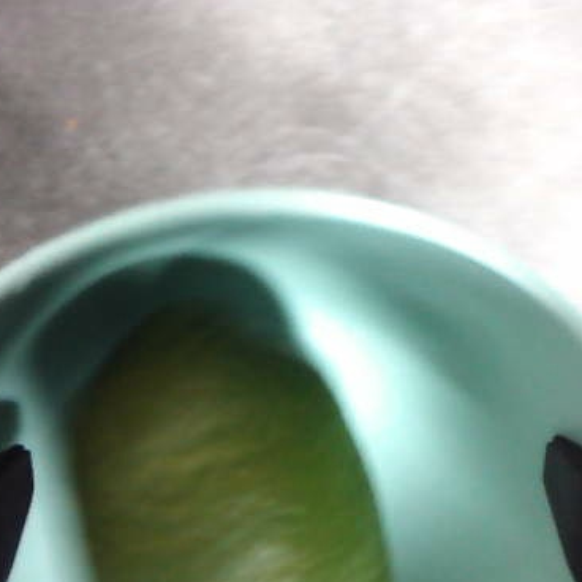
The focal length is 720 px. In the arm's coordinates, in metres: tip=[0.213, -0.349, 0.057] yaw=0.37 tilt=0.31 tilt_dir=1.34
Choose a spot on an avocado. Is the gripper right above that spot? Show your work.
Avocado: pixel (234, 527)
Going straight down, the gripper lands at: (297, 461)
Offset right in the image ≈ -0.012 m
Offset up in the image ≈ -0.006 m
Image right, in the arm's axes = (cos(yaw), sin(yaw)) = (cos(0.37), sin(0.37)) = (0.932, 0.362)
Image up, in the arm's axes = (-sin(yaw), cos(yaw)) = (-0.362, 0.932)
Move = offset right * image right + offset up * image up = -0.012 * (0.932, 0.362) + (-0.006) * (-0.362, 0.932) = (-0.009, -0.010) m
New position = tip + move = (0.213, -0.349) + (-0.009, -0.010) = (0.204, -0.359) m
Distance to move = sqrt((-0.009)^2 + (-0.010)^2) = 0.013 m
Lined up (within 0.02 m)? 0.013 < 0.02, so yes
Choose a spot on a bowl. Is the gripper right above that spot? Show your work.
Bowl: pixel (470, 385)
Going straight down, the gripper lands at: (297, 461)
Offset right in the image ≈ 0.039 m
Offset up in the image ≈ 0.007 m
Image right, in the arm's axes = (cos(yaw), sin(yaw)) = (cos(0.37), sin(0.37)) = (0.932, 0.362)
Image up, in the arm's axes = (-sin(yaw), cos(yaw)) = (-0.362, 0.932)
Move = offset right * image right + offset up * image up = 0.039 * (0.932, 0.362) + 0.007 * (-0.362, 0.932) = (0.034, 0.021) m
New position = tip + move = (0.213, -0.349) + (0.034, 0.021) = (0.247, -0.328) m
Distance to move = sqrt(0.034^2 + 0.021^2) = 0.040 m
Lined up (within 0.02 m)? 0.040 >= 0.02, so no
